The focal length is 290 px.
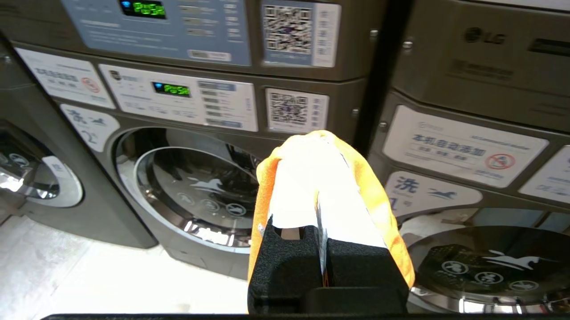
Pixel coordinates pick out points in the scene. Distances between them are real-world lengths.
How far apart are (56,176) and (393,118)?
3.321 feet

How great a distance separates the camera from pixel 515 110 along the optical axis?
1.167 ft

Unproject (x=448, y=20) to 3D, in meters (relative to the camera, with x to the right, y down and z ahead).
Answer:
(0.178, -0.153, 0.315)

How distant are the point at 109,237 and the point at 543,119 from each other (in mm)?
1451

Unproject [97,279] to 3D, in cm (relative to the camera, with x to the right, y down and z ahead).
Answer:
(-79.8, 50.8, 121.4)

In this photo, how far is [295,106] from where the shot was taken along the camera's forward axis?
0.478 m

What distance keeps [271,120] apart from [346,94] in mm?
139

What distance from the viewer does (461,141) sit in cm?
41.6

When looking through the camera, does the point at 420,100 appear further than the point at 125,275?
No

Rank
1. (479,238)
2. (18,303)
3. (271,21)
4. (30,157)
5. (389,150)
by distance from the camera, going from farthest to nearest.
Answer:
(18,303)
(30,157)
(479,238)
(389,150)
(271,21)

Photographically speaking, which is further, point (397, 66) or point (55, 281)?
point (55, 281)

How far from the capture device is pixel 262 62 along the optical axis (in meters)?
0.424

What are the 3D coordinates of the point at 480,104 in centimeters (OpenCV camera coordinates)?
(24.8, -7.0, 36.6)

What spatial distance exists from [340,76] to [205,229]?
0.687m

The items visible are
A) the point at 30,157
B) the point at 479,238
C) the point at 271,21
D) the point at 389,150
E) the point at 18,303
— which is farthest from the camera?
the point at 18,303

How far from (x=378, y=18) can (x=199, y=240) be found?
0.841 meters

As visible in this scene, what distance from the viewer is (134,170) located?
2.483 feet

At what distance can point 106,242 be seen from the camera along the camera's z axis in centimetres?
131.5

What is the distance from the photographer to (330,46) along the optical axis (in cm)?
38.9

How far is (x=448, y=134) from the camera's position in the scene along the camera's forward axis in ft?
1.361

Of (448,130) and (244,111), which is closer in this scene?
(448,130)

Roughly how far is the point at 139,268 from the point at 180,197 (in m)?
0.650

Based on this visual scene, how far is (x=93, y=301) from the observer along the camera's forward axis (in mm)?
1160
